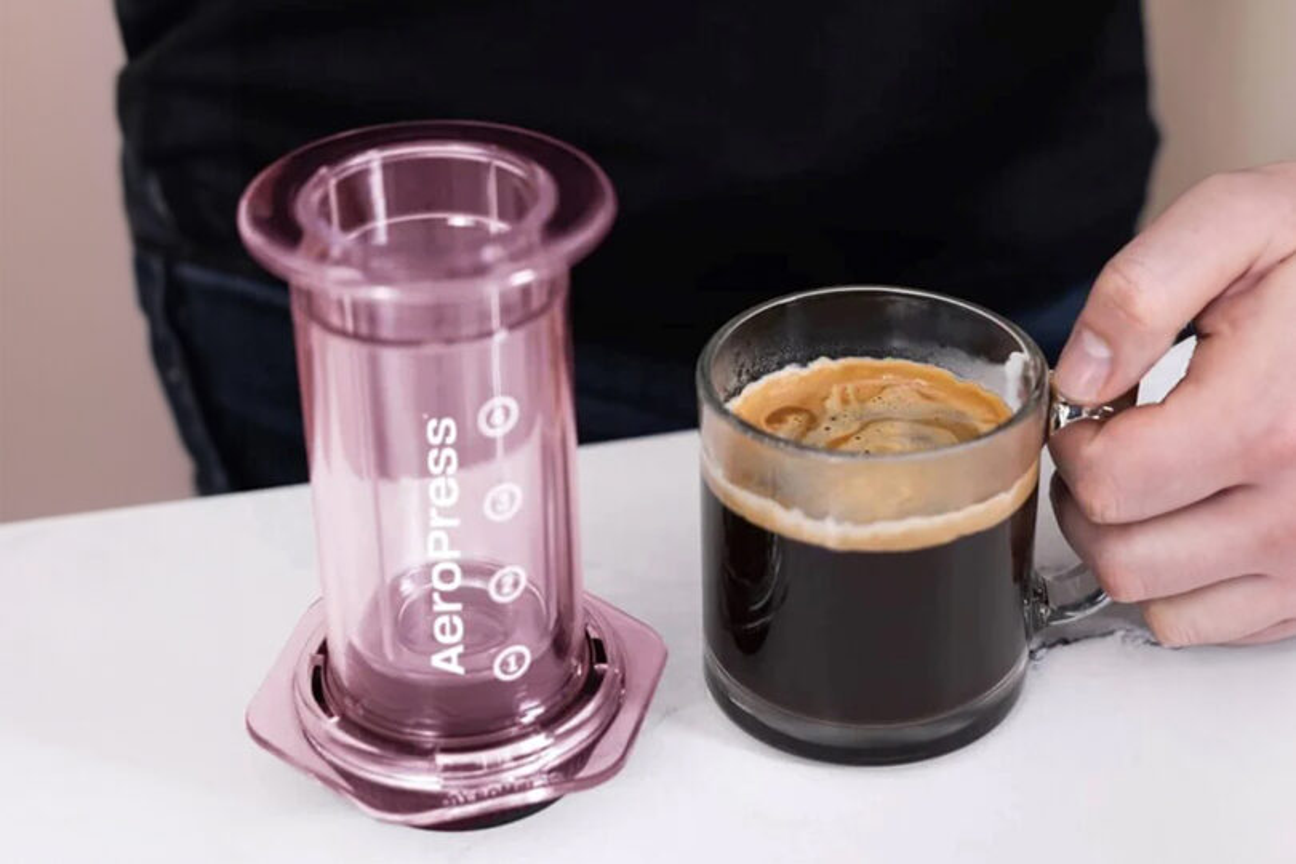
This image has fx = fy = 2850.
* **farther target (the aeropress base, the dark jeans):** the dark jeans
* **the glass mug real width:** 9 centimeters
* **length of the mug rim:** 9 centimeters
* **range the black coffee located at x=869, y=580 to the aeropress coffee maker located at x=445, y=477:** 10 centimeters
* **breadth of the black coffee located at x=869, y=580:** 8 centimeters
